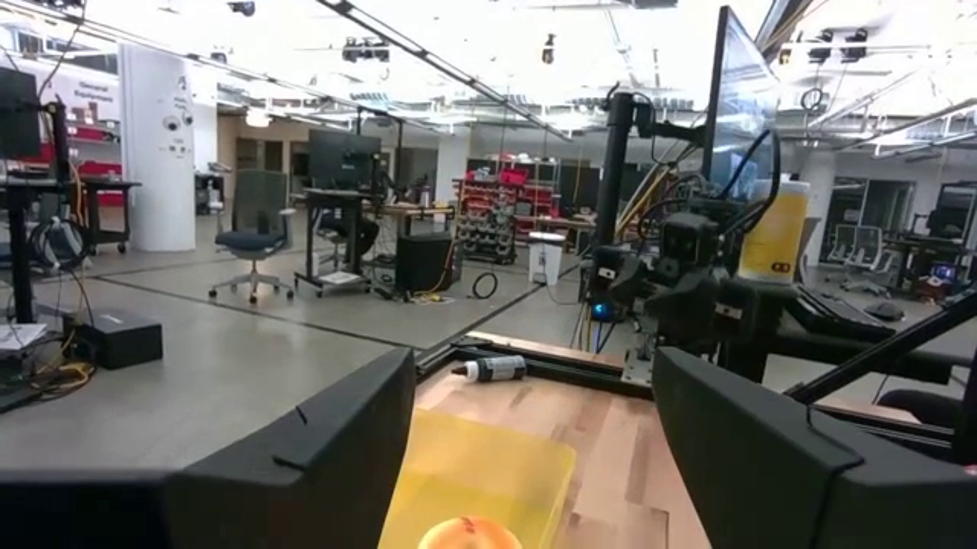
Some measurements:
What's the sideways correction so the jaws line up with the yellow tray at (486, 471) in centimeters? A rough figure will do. It's 2cm left.
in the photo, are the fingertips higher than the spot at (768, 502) Yes.
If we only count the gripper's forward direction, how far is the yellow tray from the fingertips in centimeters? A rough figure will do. That'd be 30cm.
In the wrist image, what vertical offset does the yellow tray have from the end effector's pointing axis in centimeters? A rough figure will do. Offset is 29cm down.
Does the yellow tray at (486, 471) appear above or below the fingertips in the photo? The yellow tray at (486, 471) appears below the fingertips in the photo.
